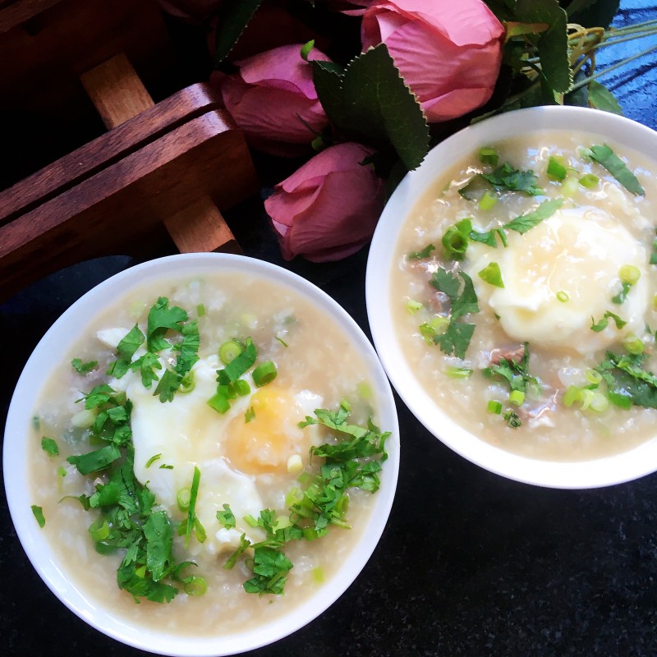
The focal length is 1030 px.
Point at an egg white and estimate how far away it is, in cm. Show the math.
Position in the image: (570, 272)
Opposite edges: (476, 287), (645, 273)
Size in pixels = √((645 - 476)² + (287 - 273)²) = 170 px
True size ≈ 6.4 cm
Depth = focal length × true size / size in pixels = 1030 × 6.4 / 170 = 38.8 cm
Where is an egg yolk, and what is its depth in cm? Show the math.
Position in the image: (267, 433)
Opposite edges: (242, 471), (291, 395)
Size in pixels = √((291 - 242)² + (471 - 395)²) = 90 px
True size ≈ 3.3 cm
Depth = focal length × true size / size in pixels = 1030 × 3.3 / 90 = 37.8 cm
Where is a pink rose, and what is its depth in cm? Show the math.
Position in the image: (328, 205)
Opposite edges: (282, 254), (372, 151)
Size in pixels = √((372 - 282)² + (254 - 151)²) = 137 px
True size ≈ 5.4 cm
Depth = focal length × true size / size in pixels = 1030 × 5.4 / 137 = 40.6 cm
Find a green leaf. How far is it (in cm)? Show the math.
Position in the image: (375, 104)
Opposite edges: (313, 65), (426, 152)
Size in pixels = √((426 - 313)² + (152 - 65)²) = 143 px
True size ≈ 5.3 cm
Depth = focal length × true size / size in pixels = 1030 × 5.3 / 143 = 38.2 cm
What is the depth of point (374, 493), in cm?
38.2
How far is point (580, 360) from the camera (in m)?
0.40
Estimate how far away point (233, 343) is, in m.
0.39
